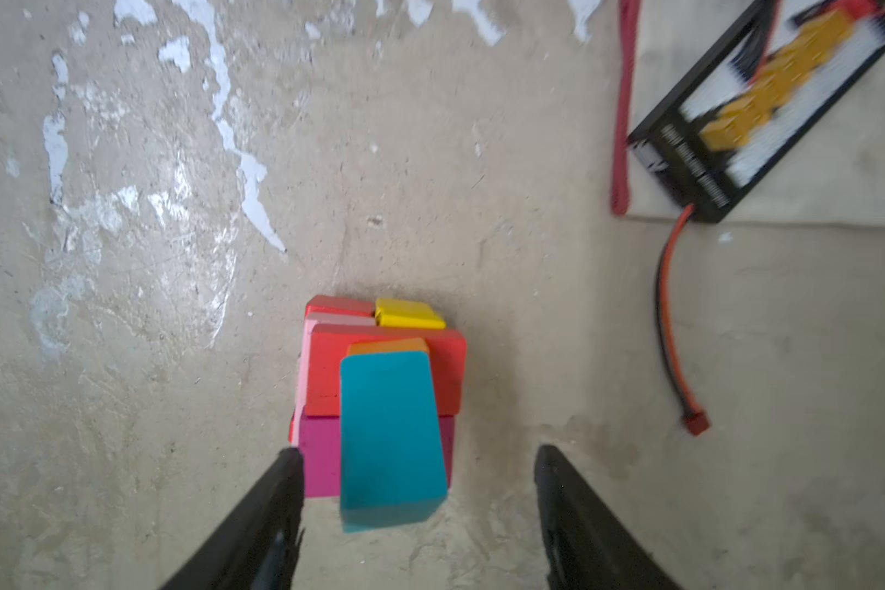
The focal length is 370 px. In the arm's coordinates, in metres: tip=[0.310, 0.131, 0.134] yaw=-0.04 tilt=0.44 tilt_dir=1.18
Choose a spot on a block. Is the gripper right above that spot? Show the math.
Block: pixel (394, 474)
Spot straight below the gripper: (406, 445)
Error right in the picture: about -0.004 m
Error up in the picture: about -0.006 m
Picture right, in the arm's axes = (cos(yaw), sin(yaw)) = (cos(-0.04), sin(-0.04)) = (0.999, -0.040)
Picture up, in the arm's axes = (-sin(yaw), cos(yaw)) = (0.040, 0.999)
Move = error right * picture right + error up * picture up = -0.004 * (0.999, -0.040) + (-0.006) * (0.040, 0.999) = (-0.004, -0.006) m
New position = tip + move = (0.310, 0.131) + (-0.004, -0.006) = (0.306, 0.125) m
Distance to move = sqrt((-0.004)^2 + (-0.006)^2) = 0.007 m
Lined up (within 0.02 m)? 0.007 < 0.02, so yes
